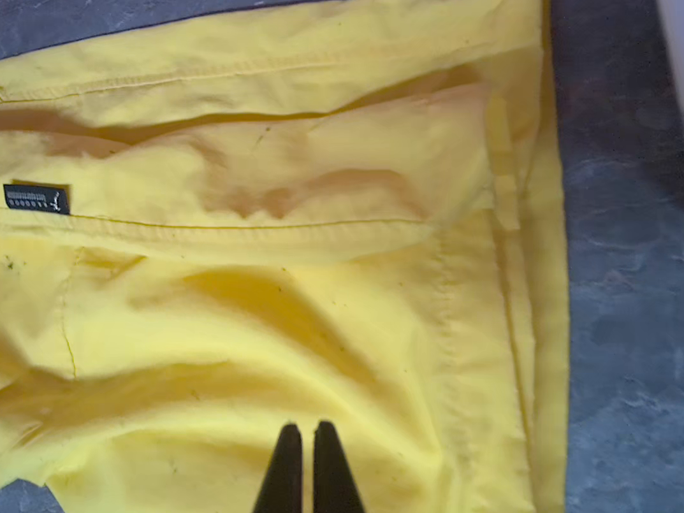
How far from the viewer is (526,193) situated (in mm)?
207

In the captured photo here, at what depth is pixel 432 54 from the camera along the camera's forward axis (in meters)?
0.217

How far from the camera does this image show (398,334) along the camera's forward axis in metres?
0.198

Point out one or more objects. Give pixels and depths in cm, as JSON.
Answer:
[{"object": "fabric", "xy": [159, 263], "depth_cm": 22.3}]

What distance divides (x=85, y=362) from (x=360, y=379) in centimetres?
15.7

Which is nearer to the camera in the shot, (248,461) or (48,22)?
(248,461)

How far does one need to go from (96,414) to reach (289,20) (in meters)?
0.230

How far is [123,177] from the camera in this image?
0.684ft

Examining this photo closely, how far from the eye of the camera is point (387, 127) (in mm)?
192

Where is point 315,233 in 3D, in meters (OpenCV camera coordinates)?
(-0.012, -0.010, 0.186)

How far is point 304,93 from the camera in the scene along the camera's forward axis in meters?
0.234

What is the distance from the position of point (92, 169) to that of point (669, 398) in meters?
0.284

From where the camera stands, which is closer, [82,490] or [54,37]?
[82,490]

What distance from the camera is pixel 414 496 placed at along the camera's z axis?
20.3 cm

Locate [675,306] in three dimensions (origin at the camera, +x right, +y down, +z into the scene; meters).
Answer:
(0.139, 0.018, 0.198)

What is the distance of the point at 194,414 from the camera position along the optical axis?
0.701ft

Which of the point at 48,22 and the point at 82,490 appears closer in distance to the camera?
the point at 82,490

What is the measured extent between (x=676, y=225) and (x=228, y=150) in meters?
0.206
